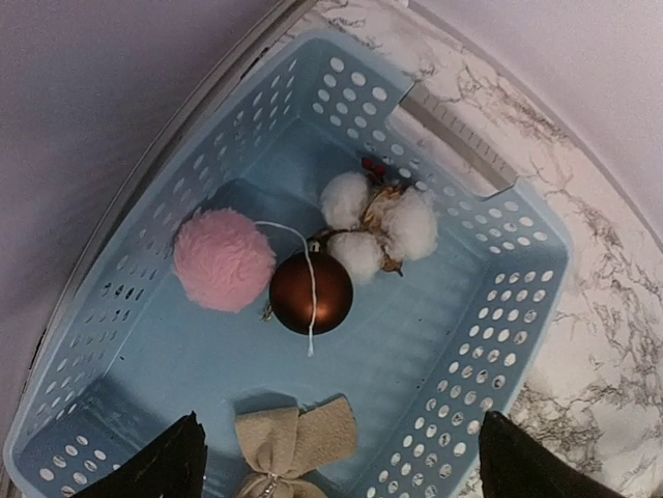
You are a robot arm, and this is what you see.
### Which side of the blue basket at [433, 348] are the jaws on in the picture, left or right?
Left

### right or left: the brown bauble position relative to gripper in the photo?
Left

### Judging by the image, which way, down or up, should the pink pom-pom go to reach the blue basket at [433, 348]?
Down

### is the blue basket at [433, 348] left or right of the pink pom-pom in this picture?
Right

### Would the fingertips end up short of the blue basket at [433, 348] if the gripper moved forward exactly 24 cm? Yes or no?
No

